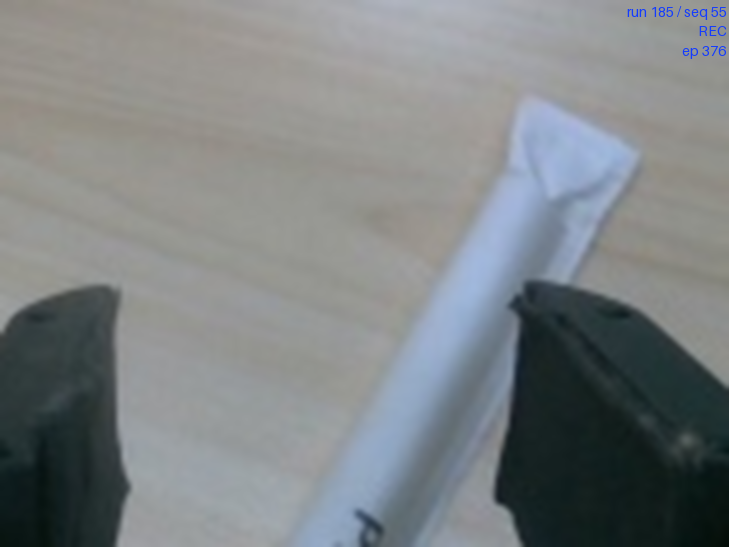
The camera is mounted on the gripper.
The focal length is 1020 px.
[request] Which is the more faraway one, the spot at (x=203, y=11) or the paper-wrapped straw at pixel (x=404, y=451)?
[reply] spot at (x=203, y=11)
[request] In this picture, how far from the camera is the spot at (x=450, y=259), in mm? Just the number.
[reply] 190
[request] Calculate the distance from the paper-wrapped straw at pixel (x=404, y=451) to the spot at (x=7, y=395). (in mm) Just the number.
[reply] 90
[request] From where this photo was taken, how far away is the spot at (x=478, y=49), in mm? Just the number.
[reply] 218
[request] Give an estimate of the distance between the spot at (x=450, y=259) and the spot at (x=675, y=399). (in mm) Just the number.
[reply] 110
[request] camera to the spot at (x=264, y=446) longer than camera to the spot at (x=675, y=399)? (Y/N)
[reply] Y
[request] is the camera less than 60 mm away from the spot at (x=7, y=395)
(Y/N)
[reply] N
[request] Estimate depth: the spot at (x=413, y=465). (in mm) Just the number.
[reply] 161
